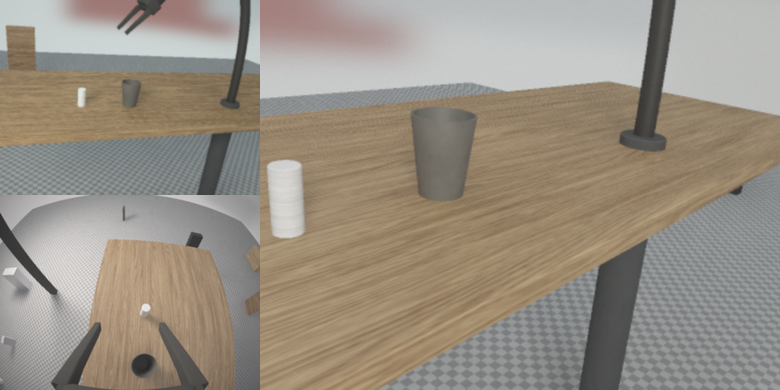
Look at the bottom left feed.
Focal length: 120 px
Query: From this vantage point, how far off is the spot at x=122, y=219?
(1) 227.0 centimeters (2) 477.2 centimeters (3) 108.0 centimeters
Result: 1
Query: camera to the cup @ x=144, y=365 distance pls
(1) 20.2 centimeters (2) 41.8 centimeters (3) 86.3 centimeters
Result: 2
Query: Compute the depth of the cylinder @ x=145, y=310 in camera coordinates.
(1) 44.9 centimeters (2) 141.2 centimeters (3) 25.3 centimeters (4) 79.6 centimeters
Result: 1
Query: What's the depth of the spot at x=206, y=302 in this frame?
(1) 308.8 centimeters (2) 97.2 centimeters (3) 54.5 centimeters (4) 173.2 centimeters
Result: 3
